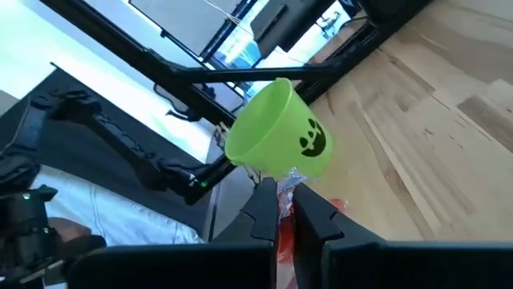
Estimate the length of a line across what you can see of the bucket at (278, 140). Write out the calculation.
Physical size: about 11.9 cm
Opposite edges: (247, 164), (313, 114)
Size in pixels = sqrt((313 - 247)^2 + (164 - 114)^2) = 83 px
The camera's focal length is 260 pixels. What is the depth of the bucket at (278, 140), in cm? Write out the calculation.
Depth = focal length * physical size / size in pixels = 260 * 11.9 / 83 = 37.3 cm
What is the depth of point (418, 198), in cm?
26.0
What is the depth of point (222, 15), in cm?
283.2
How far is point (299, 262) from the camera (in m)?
0.080
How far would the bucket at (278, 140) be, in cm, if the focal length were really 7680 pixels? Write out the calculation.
Depth = focal length * physical size / size in pixels = 7680 * 11.9 / 83 = 1101.1 cm
